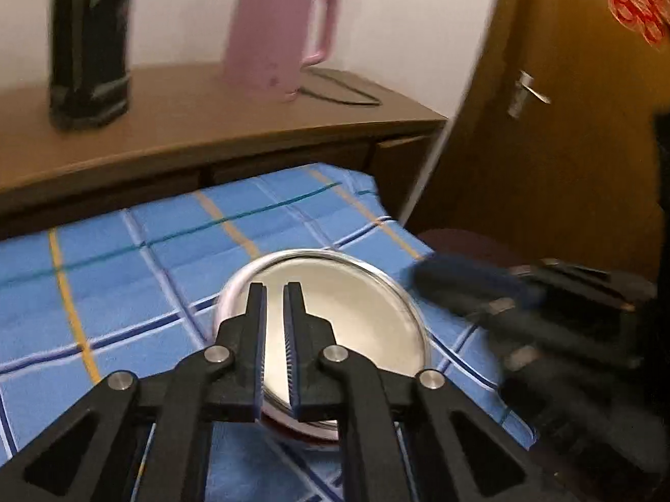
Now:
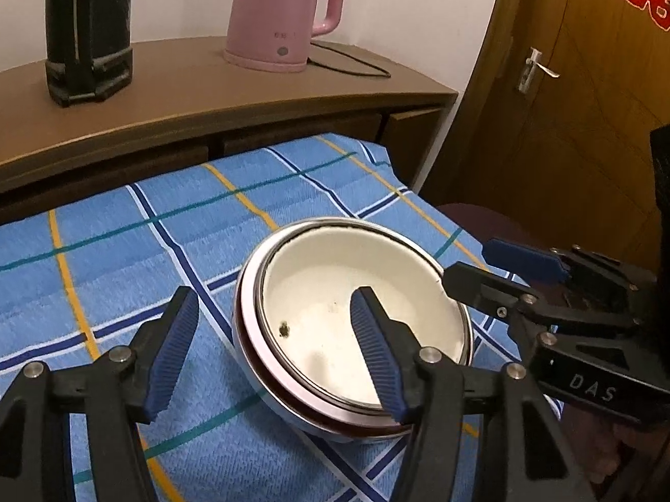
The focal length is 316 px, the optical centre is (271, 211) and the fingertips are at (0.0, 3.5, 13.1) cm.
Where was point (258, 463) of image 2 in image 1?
[231, 466]
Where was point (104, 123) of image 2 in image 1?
[102, 149]
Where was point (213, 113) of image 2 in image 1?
[204, 144]
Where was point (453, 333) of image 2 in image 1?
[409, 352]
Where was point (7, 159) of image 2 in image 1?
[10, 180]
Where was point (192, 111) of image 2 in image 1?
[184, 142]
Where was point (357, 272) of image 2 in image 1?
[327, 300]
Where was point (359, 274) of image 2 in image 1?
[328, 302]
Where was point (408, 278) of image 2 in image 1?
[372, 307]
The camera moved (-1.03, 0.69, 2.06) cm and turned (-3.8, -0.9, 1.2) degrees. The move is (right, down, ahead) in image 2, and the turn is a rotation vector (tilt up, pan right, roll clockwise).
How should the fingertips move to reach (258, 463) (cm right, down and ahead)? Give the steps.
Same point in image 1: (231, 466)
Lens distortion: too large to triangulate
Depth by eye: about 12.2 cm
Right of the camera: about -0.7 cm
Down from the camera: about 12.8 cm
Offset = (right, down, depth) - fingertips = (-0.7, 12.8, 12.2) - (0.0, 3.5, 13.1) = (-0.7, 9.3, -0.9) cm
Between the fingers? no
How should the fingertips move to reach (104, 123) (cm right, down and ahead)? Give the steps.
Same point in image 1: (102, 149)
Lens distortion: too large to triangulate
Depth by eye: about 25.8 cm
Right of the camera: about -15.7 cm
Down from the camera: about -8.2 cm
Offset = (right, down, depth) - fingertips = (-15.7, -8.2, 25.8) - (0.0, 3.5, 13.1) = (-15.7, -11.7, 12.7) cm
Between the fingers? no
